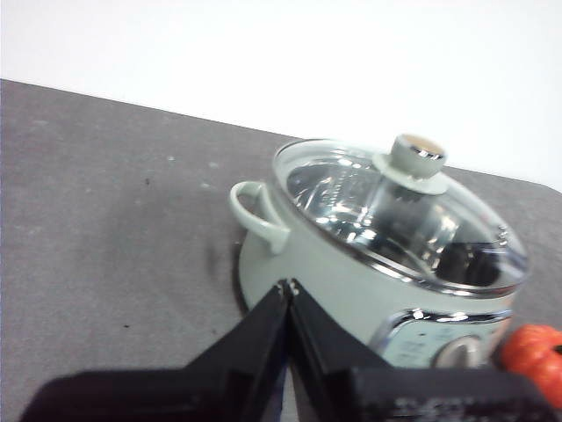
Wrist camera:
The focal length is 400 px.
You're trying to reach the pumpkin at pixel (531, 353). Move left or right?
Right, as far as I can tell.

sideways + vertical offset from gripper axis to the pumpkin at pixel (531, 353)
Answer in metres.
It's 0.24 m right and 0.20 m down in the gripper's frame.

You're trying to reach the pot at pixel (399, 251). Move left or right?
Right, as far as I can tell.

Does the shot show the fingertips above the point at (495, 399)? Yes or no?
Yes.

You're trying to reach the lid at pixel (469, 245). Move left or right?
Right, as far as I can tell.

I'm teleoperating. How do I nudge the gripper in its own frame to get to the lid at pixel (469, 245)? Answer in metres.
In the gripper's frame, the offset from the fingertips to the lid at pixel (469, 245) is 0.18 m right, 0.10 m down and 0.25 m forward.

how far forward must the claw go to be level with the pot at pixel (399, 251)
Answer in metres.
It's 0.30 m.

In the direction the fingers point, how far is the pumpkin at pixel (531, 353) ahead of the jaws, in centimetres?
Roughly 20 cm.

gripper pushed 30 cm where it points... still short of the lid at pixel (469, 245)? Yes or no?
no

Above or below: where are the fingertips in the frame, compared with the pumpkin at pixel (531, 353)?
The fingertips appear above the pumpkin at pixel (531, 353) in the frame.

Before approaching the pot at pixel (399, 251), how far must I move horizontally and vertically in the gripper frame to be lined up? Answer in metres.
In the tool frame, pointing the fingers straight at the pot at pixel (399, 251) calls for a shift of 0.13 m right and 0.13 m down.

